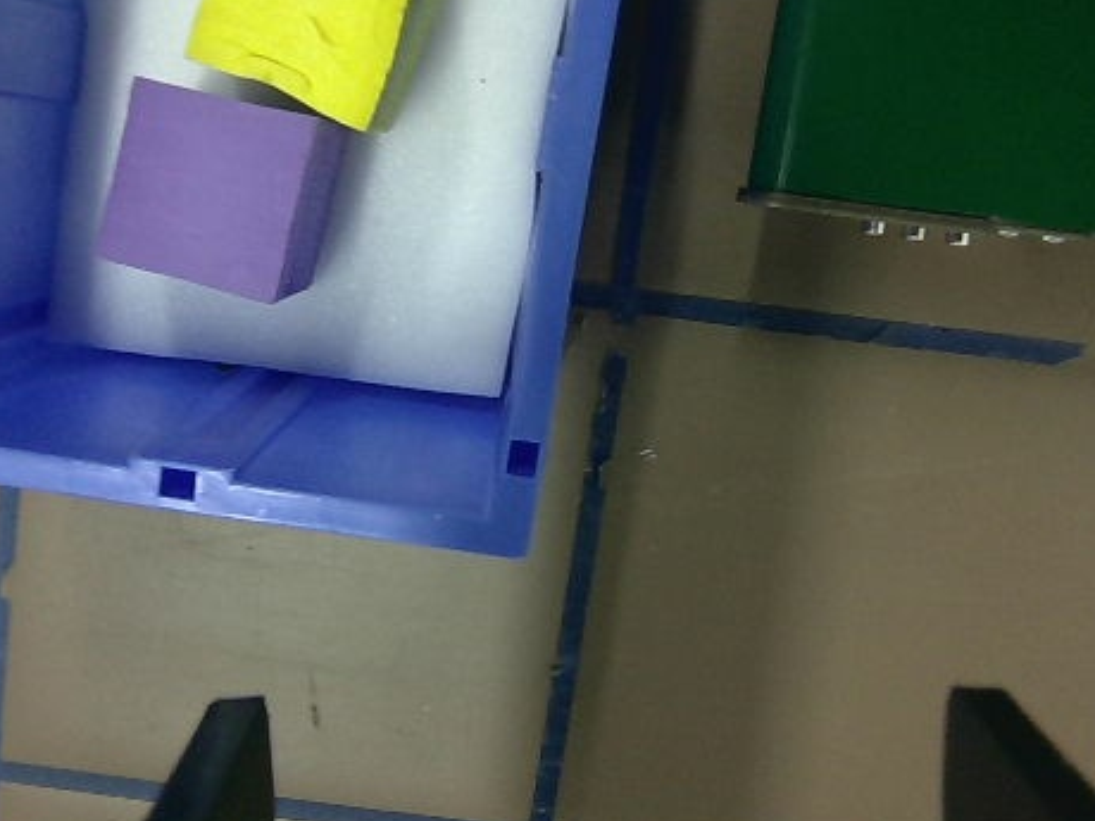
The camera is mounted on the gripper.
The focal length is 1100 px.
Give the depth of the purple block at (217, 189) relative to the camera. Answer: Around 34.9 cm
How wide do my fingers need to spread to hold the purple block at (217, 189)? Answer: Around 7.3 cm
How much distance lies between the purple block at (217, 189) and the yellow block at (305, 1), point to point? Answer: Around 6.5 cm
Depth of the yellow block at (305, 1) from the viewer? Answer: Around 33.3 cm
